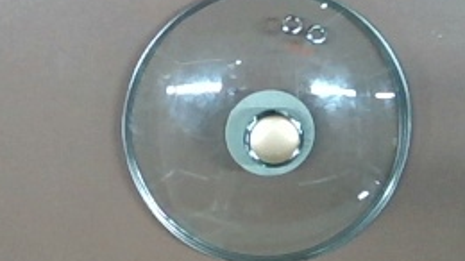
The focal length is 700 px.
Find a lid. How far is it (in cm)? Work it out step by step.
Position in the image: (267, 106)
Endpoints: (122, 124), (410, 124)
Apparent size = 410 − 122 = 288 px
Physical size ≈ 24.1 cm
Distance = focal length × physical size ÷ apparent size = 700 × 24.1 ÷ 288 = 58.6 cm
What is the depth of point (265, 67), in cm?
58.0
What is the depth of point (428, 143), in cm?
58.0
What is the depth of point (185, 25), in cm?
57.9
